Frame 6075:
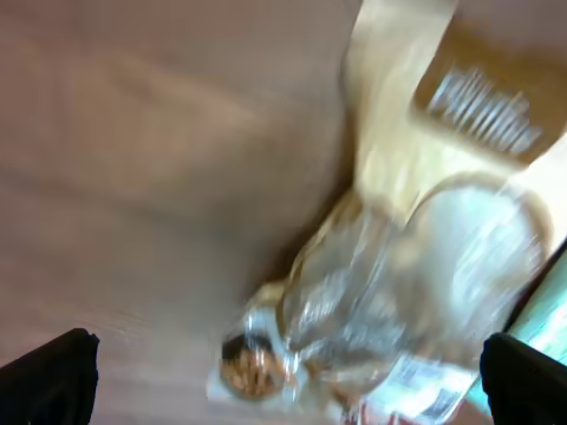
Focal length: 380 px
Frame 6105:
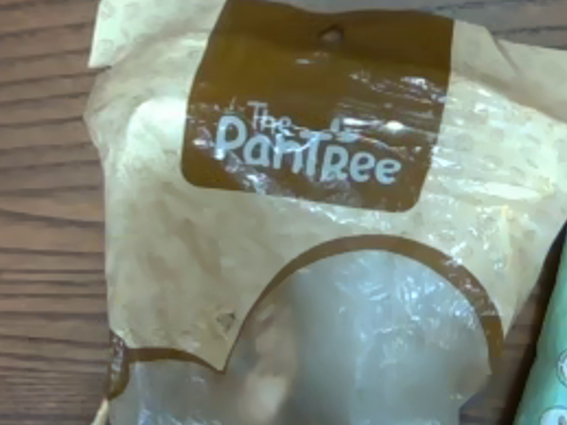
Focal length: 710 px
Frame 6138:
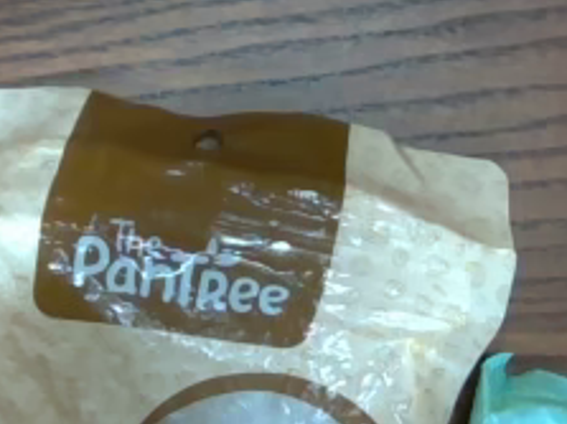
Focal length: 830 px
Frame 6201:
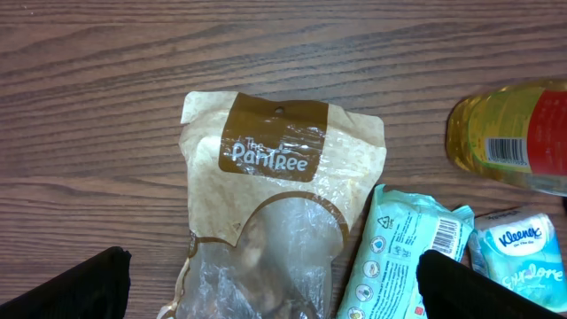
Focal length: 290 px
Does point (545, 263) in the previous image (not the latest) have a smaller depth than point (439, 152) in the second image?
No.
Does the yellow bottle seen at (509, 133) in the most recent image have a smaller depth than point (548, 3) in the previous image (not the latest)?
Yes.
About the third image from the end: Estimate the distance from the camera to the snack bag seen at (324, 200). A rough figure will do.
Approximately 8 inches.
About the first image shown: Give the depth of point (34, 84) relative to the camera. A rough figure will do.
Approximately 8 inches.
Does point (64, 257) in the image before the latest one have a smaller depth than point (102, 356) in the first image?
Yes.
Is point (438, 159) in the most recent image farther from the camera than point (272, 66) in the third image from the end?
Yes.
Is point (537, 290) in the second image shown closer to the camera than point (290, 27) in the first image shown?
No.
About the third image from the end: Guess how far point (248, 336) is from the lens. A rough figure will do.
Approximately 8 inches.
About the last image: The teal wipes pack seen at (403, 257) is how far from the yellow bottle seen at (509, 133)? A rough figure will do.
Approximately 4 inches.
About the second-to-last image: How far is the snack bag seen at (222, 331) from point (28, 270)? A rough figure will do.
Approximately 2 inches.
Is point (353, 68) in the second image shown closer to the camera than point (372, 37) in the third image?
Yes.
